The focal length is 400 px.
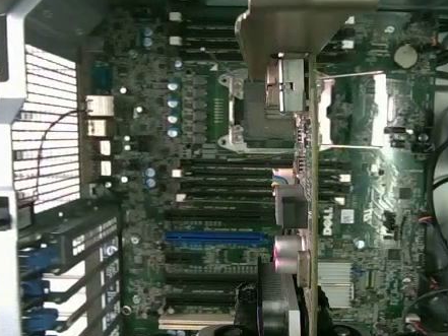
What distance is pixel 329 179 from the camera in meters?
0.354

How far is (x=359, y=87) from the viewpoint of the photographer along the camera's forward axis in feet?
1.146

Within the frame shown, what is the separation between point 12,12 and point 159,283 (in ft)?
0.829

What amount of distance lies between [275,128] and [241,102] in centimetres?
3.8

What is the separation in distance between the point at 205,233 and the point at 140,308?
99 mm

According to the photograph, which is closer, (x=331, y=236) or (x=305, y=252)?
(x=305, y=252)

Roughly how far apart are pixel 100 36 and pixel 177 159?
12.1 cm

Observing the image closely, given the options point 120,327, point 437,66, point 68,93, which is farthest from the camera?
point 120,327

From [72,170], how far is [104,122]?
47 mm

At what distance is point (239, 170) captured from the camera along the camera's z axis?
0.365 m

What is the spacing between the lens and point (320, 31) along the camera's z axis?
9.1 cm

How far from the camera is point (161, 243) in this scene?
0.381m

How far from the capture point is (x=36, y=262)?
263 mm

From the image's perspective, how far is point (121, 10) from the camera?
367 millimetres

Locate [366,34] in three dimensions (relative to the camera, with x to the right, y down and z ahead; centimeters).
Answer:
(12.6, -11.7, 34.4)

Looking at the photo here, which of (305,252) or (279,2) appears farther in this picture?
(305,252)

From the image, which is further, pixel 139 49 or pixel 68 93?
pixel 139 49

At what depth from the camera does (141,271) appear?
0.387 metres

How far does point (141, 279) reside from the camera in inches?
15.24

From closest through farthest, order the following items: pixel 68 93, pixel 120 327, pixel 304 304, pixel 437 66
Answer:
pixel 304 304
pixel 68 93
pixel 437 66
pixel 120 327

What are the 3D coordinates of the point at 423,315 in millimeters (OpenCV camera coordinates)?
(190, 140, 358)

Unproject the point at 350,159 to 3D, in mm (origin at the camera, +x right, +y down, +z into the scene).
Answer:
(115, -7, 355)

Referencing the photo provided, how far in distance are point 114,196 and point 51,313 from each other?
12.9 centimetres
